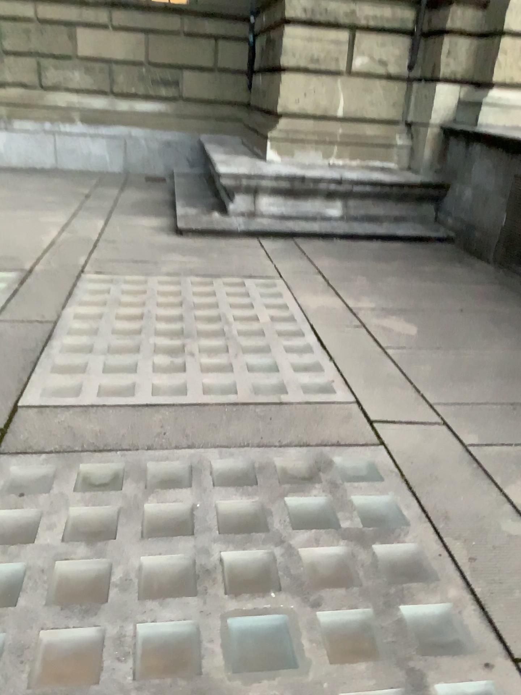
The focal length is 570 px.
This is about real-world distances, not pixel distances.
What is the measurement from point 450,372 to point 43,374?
2369 millimetres

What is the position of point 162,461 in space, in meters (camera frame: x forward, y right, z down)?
(2.44, -0.41, 0.52)

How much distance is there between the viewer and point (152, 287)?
4.53 meters

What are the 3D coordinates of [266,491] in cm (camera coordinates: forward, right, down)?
(232, 3, 61)

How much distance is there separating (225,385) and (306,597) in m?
1.46

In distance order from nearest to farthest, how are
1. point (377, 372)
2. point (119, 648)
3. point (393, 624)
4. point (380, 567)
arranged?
point (119, 648) < point (393, 624) < point (380, 567) < point (377, 372)

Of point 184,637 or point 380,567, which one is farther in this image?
point 380,567

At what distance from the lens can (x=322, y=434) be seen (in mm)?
2738

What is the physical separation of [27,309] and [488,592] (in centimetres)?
332

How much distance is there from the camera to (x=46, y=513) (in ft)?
6.89

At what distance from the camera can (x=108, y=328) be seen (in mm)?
3764

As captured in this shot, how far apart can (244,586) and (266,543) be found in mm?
217

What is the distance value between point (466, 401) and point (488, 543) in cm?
115

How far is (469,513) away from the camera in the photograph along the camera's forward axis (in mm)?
2264

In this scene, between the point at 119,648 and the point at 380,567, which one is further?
the point at 380,567

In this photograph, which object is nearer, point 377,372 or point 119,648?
point 119,648

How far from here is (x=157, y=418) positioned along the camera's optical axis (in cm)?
276

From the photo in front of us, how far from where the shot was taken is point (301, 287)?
478cm

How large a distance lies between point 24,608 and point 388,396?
206 centimetres

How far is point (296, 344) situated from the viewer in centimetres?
372

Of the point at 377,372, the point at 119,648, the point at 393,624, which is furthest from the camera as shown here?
the point at 377,372

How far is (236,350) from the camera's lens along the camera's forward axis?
3.58 m

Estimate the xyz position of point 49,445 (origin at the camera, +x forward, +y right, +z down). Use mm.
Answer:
(2494, -913, 457)
